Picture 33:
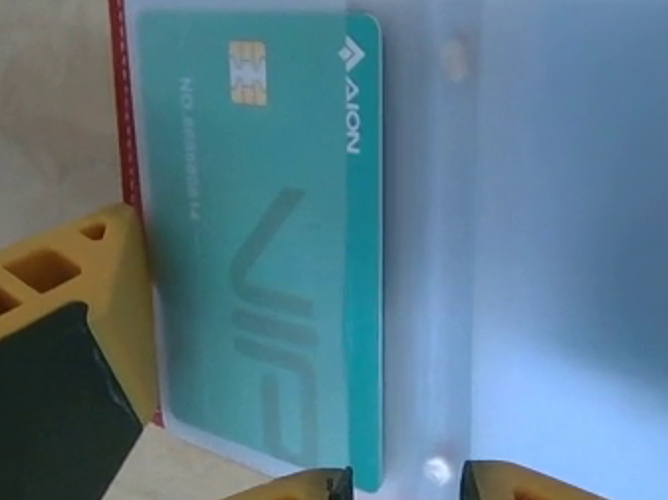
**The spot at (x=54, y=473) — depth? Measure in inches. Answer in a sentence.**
Seen from the camera, the spot at (x=54, y=473) lies at a depth of 5.5 inches.

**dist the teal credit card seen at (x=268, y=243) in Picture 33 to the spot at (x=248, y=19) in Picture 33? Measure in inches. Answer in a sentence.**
The spot at (x=248, y=19) in Picture 33 lies at a distance from the teal credit card seen at (x=268, y=243) in Picture 33 of about 1.6 inches.

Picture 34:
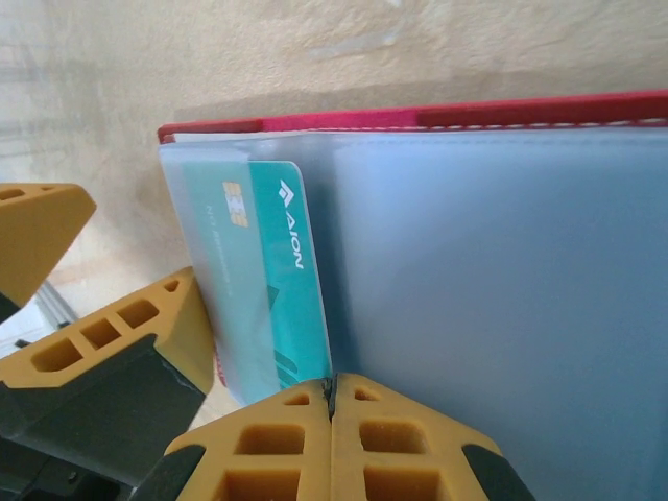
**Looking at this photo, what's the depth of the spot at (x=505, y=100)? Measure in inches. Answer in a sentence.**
The camera sees the spot at (x=505, y=100) at a depth of 2.5 inches.

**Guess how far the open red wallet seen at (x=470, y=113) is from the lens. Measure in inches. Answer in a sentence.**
In this image, the depth of the open red wallet seen at (x=470, y=113) is roughly 2.6 inches.

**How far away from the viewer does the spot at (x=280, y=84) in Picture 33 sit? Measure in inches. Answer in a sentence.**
The spot at (x=280, y=84) in Picture 33 appears at a camera distance of 5.2 inches.

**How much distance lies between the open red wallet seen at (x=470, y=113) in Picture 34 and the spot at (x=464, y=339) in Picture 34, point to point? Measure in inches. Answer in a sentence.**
The segment joining the open red wallet seen at (x=470, y=113) in Picture 34 and the spot at (x=464, y=339) in Picture 34 has a length of 1.6 inches.

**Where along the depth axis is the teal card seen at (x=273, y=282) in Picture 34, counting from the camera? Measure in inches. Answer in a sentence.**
The distance between the camera and the teal card seen at (x=273, y=282) in Picture 34 comes out to 4.1 inches.

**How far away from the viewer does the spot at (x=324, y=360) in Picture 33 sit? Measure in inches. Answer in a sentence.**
Relative to the camera, the spot at (x=324, y=360) in Picture 33 sits at a depth of 5.7 inches.

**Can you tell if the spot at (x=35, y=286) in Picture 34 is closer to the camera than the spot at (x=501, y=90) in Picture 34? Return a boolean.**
False

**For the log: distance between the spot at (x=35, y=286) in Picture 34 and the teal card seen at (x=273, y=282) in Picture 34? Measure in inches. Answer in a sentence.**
The distance separating the spot at (x=35, y=286) in Picture 34 and the teal card seen at (x=273, y=282) in Picture 34 is roughly 6.4 inches.

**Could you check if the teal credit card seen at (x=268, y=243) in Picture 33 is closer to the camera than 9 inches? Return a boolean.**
True

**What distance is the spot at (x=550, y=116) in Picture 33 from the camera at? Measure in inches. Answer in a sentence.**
The estimated depth of the spot at (x=550, y=116) in Picture 33 from the camera is 4.3 inches.

